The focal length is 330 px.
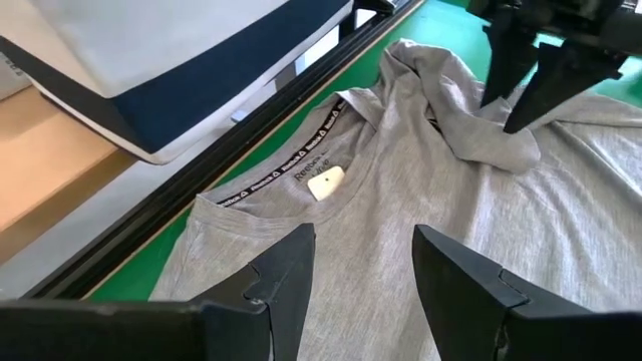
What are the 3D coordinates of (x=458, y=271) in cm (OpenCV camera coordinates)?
(3.0, 1.9, 7.1)

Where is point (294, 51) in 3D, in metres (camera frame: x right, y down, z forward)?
(-0.032, -0.146, 0.357)

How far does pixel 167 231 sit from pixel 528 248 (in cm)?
29.5

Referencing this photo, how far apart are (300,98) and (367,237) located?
18.7cm

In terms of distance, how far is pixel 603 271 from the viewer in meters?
0.245

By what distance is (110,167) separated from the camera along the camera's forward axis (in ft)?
0.966

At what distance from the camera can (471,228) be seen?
10.23 inches

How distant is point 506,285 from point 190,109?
0.864 feet

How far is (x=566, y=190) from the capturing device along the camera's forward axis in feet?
0.951

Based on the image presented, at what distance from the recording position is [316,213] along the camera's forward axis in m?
0.274

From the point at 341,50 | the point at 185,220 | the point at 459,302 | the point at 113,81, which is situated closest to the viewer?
the point at 459,302

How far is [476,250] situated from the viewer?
0.828ft

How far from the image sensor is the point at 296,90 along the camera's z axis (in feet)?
1.222

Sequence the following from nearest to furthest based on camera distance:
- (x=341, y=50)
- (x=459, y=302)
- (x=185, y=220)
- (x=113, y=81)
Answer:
1. (x=459, y=302)
2. (x=113, y=81)
3. (x=185, y=220)
4. (x=341, y=50)

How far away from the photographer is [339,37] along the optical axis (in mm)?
434

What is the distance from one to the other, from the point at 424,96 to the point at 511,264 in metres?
0.183

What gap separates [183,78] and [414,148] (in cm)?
20.7

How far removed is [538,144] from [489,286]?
312 mm

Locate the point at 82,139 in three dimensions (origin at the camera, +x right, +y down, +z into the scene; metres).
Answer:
(-0.228, -0.042, 0.304)

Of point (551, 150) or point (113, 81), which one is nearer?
point (113, 81)

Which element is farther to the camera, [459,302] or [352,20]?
[352,20]

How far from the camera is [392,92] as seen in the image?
34.3cm

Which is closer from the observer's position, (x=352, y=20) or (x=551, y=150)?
(x=551, y=150)
